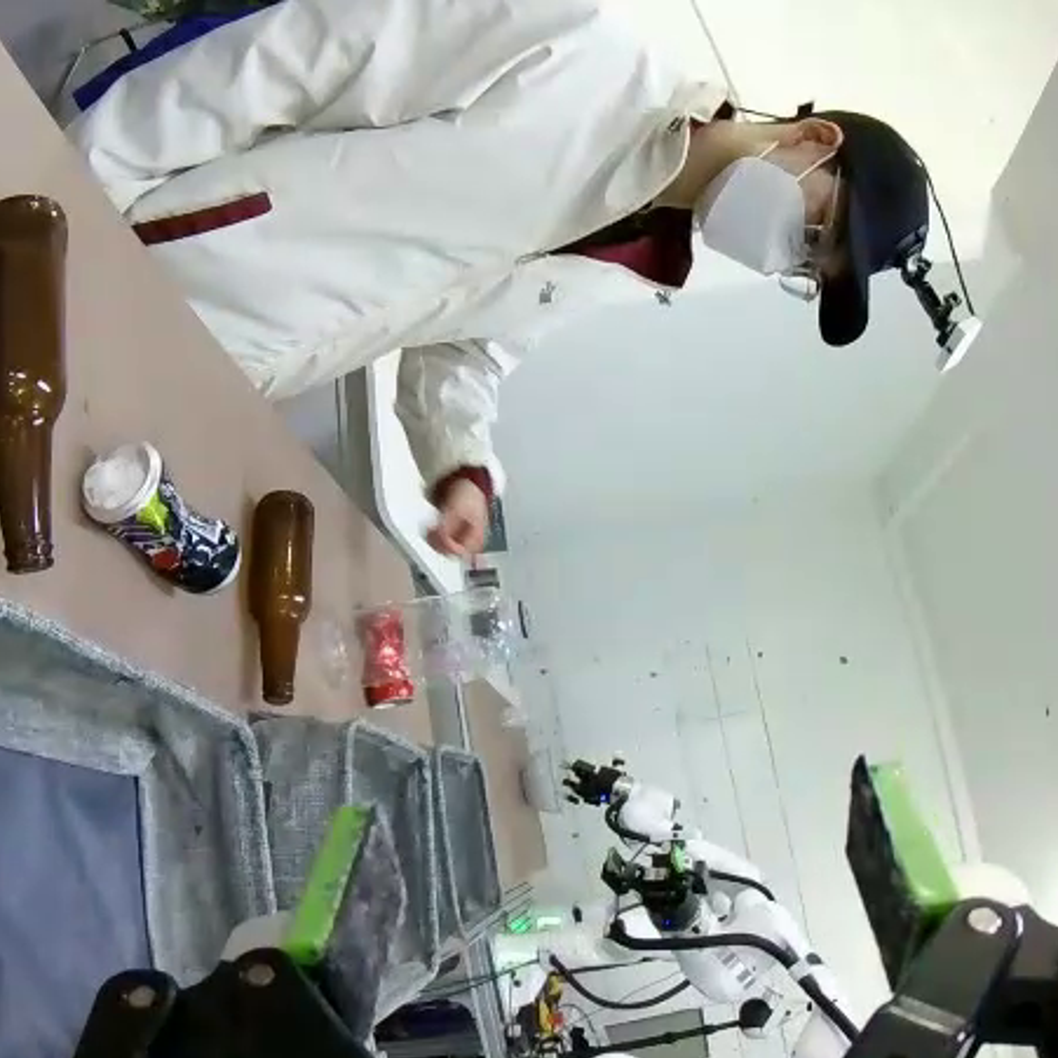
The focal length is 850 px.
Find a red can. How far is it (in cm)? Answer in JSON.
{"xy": [385, 655], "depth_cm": 99.4}
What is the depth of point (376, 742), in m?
0.685
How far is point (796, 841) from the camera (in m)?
3.404
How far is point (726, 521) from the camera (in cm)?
393.7
